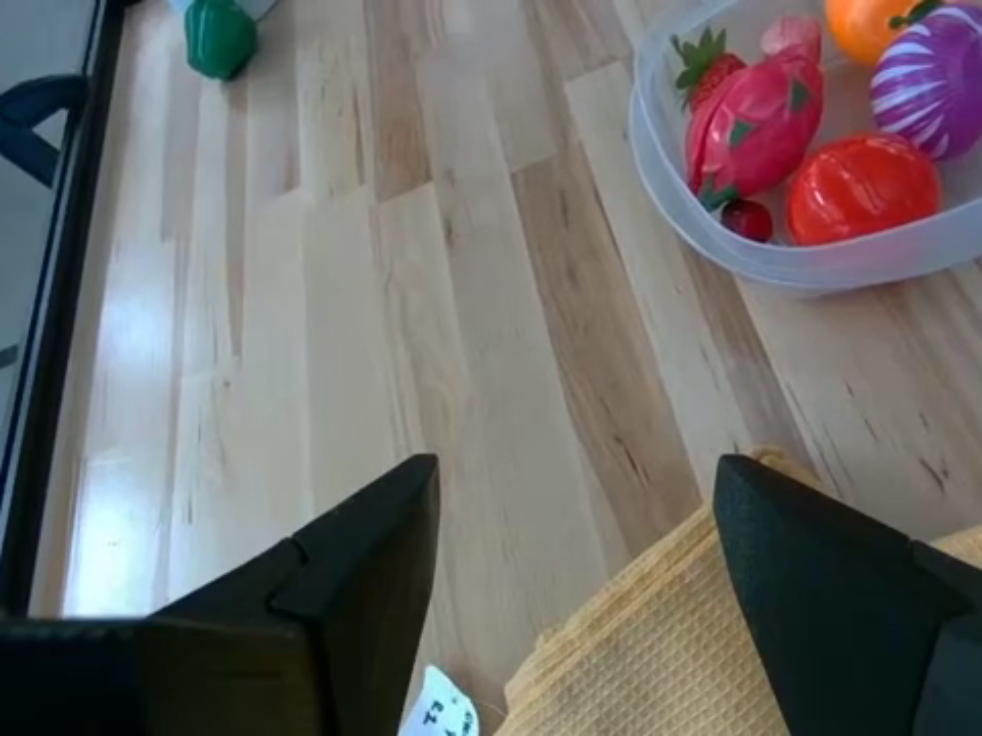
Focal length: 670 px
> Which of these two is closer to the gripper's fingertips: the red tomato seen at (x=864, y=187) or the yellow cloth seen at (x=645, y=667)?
The yellow cloth.
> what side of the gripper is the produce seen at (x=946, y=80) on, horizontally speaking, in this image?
Right.
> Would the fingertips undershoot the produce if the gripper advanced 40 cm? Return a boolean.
False
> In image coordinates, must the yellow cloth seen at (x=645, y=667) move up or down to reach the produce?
Up.
